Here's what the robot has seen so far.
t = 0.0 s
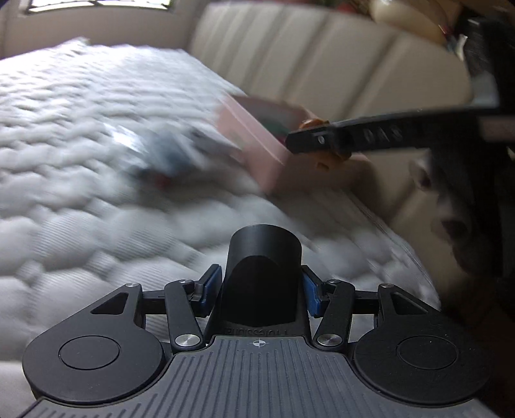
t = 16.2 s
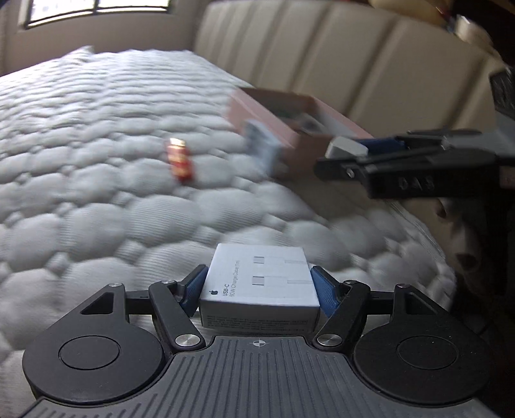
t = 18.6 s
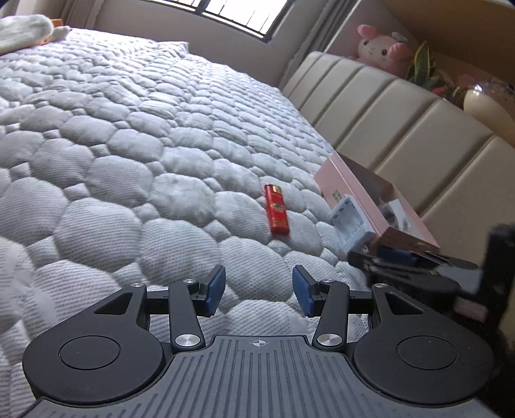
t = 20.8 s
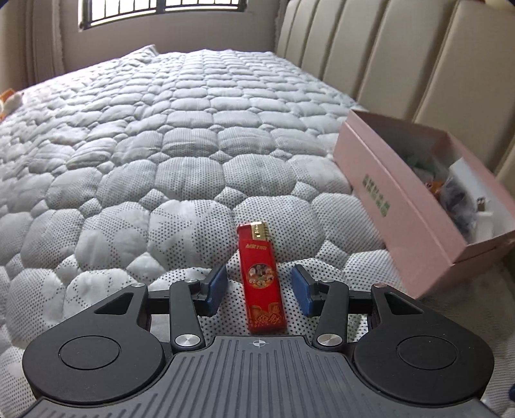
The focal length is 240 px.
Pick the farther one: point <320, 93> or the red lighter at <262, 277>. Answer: point <320, 93>
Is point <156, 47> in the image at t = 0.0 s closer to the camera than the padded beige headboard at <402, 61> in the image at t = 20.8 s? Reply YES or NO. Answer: NO
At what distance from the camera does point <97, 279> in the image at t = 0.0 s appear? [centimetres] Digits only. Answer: 15.0
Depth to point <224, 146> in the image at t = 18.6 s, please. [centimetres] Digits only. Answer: 36.2
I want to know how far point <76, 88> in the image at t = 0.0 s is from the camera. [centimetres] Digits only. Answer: 38.6
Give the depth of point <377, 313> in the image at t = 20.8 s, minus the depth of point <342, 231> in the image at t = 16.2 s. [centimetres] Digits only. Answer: -20.6
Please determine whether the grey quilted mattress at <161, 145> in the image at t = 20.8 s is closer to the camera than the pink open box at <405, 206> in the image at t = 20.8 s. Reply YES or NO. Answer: NO
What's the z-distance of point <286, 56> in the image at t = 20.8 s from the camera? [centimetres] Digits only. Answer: 89.0
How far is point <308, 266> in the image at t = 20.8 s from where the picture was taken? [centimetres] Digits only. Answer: 17.2
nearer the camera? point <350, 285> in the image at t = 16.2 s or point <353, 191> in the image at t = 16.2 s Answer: point <350, 285> in the image at t = 16.2 s
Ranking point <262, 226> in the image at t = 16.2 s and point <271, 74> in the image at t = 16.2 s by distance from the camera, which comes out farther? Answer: point <271, 74> in the image at t = 16.2 s
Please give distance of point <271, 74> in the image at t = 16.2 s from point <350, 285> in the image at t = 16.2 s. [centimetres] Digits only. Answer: 66.9
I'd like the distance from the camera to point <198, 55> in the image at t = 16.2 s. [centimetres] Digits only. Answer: 101.7
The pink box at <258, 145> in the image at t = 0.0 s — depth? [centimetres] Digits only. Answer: 31.8
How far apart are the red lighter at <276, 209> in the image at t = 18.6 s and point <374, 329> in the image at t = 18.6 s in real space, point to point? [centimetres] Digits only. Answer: 23.5
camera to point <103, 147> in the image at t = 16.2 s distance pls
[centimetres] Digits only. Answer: 27.4
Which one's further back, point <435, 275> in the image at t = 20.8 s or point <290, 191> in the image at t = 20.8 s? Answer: point <290, 191> in the image at t = 20.8 s
